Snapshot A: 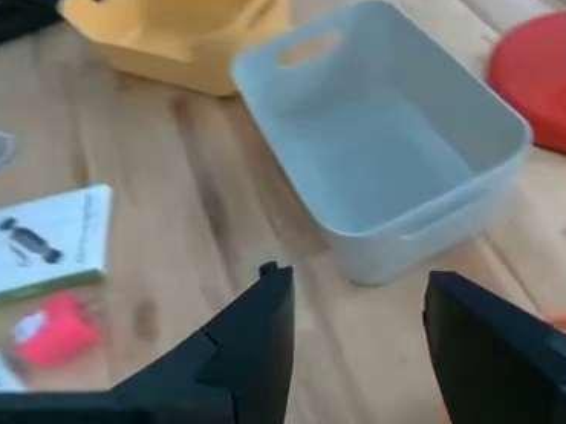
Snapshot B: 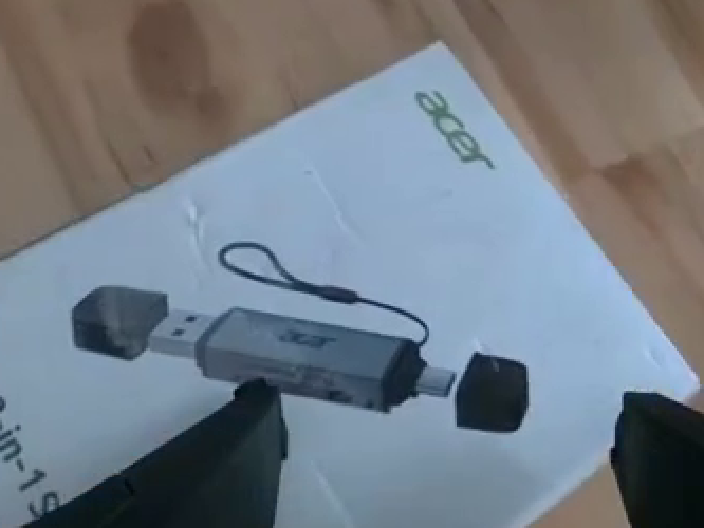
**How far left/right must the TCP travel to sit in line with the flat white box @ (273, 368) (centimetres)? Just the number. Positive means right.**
-3.1

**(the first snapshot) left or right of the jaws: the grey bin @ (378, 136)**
right

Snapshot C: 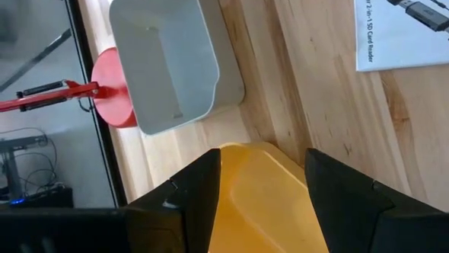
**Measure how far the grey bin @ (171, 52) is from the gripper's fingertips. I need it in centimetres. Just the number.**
33.8

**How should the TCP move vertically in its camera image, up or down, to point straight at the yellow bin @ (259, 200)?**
down

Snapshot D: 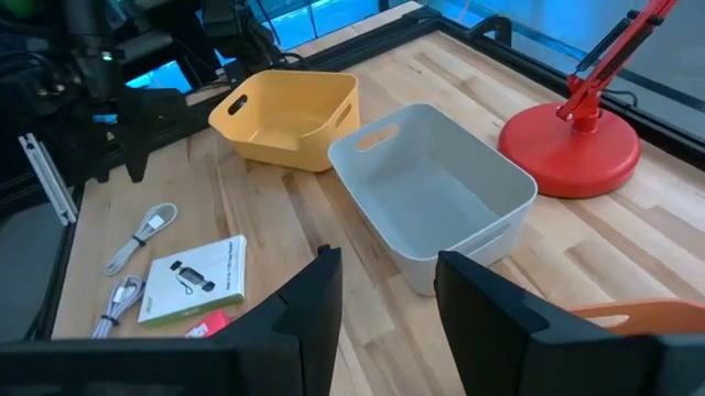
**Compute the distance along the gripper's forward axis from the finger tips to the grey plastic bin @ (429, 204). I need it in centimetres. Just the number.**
29.9

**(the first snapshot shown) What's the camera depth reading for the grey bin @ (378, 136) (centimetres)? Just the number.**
41.3

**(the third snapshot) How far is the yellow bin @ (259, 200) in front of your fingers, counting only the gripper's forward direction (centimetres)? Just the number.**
18.6

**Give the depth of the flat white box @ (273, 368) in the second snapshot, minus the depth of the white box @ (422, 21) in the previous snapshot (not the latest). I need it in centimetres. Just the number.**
-10.1

